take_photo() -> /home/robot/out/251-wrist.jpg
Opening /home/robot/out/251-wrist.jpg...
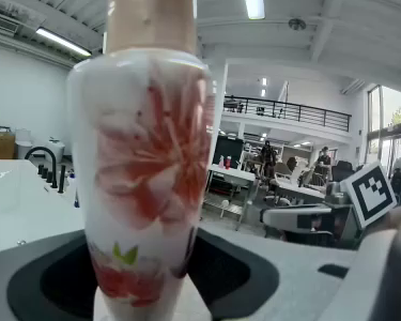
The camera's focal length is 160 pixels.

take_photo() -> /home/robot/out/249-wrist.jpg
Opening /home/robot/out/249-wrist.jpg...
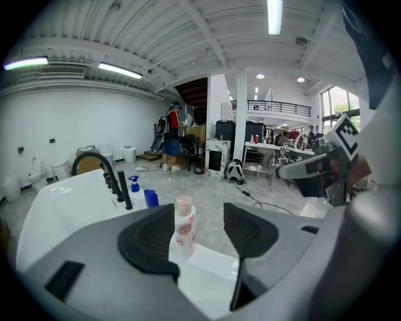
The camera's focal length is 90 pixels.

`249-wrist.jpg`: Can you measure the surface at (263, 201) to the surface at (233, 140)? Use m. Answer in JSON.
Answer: {"answer_m": 1.68}
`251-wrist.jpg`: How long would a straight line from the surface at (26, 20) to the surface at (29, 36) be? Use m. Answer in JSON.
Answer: {"answer_m": 0.71}
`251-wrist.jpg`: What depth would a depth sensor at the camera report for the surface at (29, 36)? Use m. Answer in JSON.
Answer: {"answer_m": 1.53}
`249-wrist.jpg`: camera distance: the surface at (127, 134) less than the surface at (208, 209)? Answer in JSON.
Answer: {"answer": false}
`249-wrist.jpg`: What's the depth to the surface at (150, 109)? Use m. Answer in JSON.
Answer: {"answer_m": 3.52}
